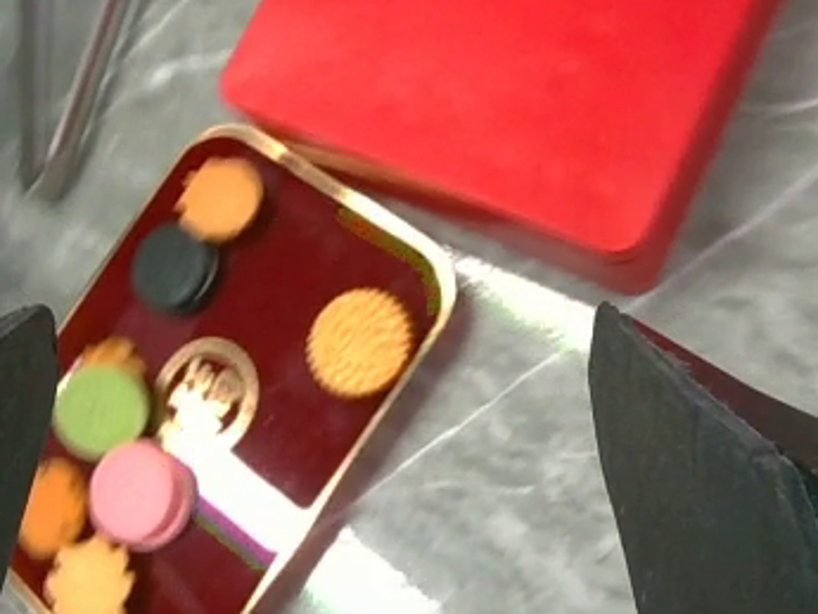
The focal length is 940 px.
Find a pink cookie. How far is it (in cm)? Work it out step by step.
Pixel: (138, 487)
Opposite edges: (96, 467), (183, 524)
Apparent size = sqrt((183 - 96)^2 + (524 - 467)^2) = 104 px
Physical size: about 5.0 cm
Depth = focal length * physical size / apparent size = 940 * 5.0 / 104 = 45.2 cm
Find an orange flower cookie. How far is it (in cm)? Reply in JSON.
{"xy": [86, 586], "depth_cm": 42.2}
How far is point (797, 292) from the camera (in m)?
0.37
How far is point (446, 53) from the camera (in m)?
0.38
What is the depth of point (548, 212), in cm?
34.4
